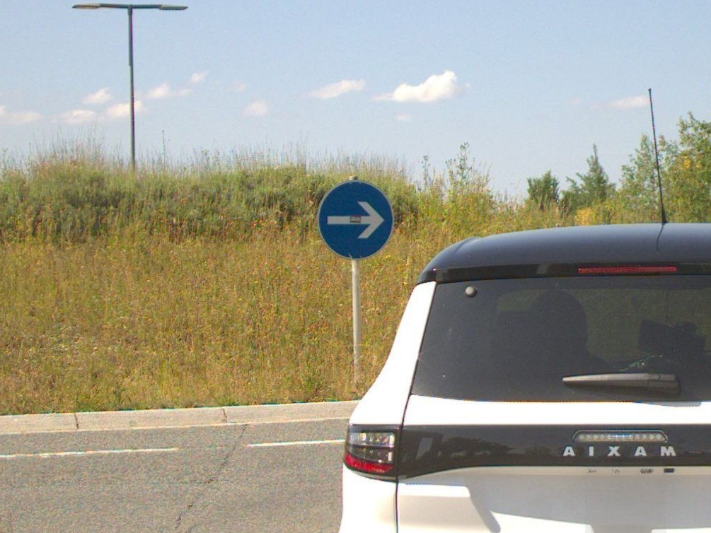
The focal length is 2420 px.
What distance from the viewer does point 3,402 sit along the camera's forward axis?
55.5 ft

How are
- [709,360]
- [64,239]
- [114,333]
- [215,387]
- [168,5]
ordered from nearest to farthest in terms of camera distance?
[709,360], [215,387], [114,333], [64,239], [168,5]

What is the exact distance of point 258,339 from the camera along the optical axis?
19255 millimetres

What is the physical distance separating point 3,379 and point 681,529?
1293 cm

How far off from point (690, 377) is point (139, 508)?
6.95 m

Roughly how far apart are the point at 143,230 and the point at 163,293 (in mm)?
2136

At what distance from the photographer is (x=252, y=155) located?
83.4ft

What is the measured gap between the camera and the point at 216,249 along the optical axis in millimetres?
22455

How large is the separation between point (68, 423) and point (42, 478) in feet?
8.65

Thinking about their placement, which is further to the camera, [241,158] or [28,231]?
[241,158]

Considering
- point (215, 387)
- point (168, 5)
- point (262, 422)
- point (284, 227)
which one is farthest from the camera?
point (168, 5)

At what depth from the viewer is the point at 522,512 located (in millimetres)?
5499

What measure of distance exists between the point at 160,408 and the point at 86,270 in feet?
17.1

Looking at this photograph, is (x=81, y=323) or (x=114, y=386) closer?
(x=114, y=386)

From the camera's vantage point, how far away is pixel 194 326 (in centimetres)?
1999

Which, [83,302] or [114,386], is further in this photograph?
[83,302]

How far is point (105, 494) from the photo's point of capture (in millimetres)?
12680

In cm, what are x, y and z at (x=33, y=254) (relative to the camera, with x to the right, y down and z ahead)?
(-280, -10, 2120)

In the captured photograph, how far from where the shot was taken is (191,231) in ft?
74.6

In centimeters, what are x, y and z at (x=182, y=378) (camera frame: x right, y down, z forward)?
(-124, 80, 1748)

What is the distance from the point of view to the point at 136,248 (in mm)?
22047

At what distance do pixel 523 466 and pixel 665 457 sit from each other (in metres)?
0.32

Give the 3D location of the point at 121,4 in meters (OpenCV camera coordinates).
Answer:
(-5.23, -5.82, 54.45)
